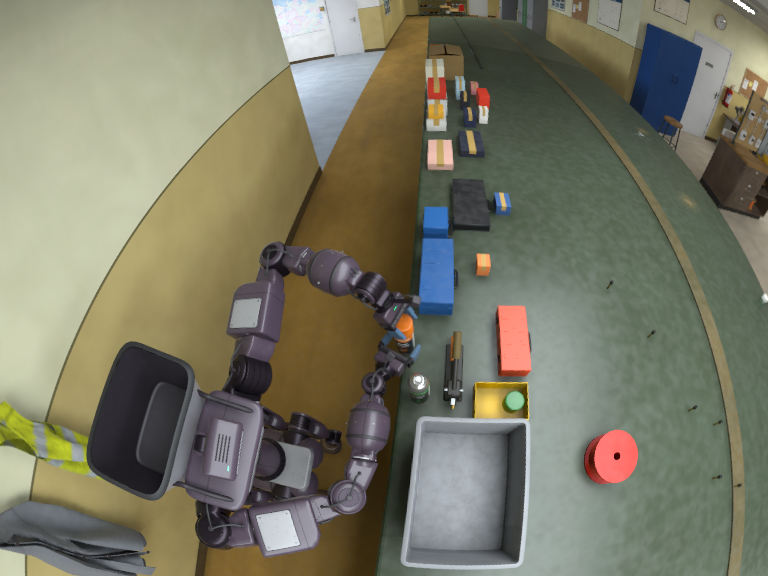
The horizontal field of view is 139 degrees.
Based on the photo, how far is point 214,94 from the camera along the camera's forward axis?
1.485 metres

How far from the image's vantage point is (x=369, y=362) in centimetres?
201.7

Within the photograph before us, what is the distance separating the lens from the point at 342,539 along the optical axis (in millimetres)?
1384

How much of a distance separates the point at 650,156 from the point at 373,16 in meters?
7.576

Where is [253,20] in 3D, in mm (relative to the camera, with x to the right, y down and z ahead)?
(-977, -2002, 1632)

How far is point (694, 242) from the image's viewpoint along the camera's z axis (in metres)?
1.153

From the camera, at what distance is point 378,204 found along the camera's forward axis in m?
2.897

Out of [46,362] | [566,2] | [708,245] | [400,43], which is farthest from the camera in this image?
[400,43]

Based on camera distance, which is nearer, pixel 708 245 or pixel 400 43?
pixel 708 245

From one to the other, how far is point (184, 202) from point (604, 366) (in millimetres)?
2056

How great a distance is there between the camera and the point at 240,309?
871 mm

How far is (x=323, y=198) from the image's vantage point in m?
3.064

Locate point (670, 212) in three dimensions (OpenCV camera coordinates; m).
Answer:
(1.692, -0.446, 1.294)

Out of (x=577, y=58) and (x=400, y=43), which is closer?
(x=577, y=58)

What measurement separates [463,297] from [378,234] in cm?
161.8

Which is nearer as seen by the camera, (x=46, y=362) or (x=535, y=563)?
(x=535, y=563)

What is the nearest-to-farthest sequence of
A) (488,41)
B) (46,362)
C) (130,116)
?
(46,362) → (130,116) → (488,41)

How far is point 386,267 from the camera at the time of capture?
96.47 inches

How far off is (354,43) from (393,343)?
8199mm

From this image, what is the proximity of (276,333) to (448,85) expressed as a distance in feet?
8.736

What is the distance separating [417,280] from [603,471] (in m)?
0.956

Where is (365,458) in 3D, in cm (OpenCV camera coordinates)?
(-5.0, 46.4, 77.8)

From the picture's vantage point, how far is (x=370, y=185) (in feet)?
10.132
